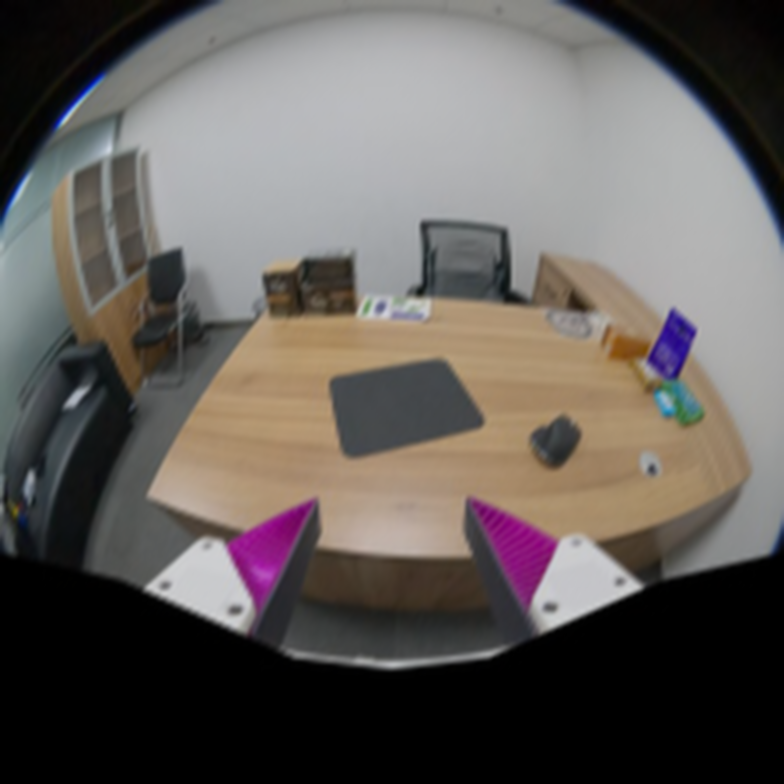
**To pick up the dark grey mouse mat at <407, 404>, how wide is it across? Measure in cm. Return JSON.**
{"result_cm": 24.8}

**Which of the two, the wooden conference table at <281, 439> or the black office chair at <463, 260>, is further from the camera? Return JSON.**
{"result": "black office chair"}

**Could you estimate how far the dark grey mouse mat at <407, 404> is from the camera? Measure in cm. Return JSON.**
{"result_cm": 57.1}

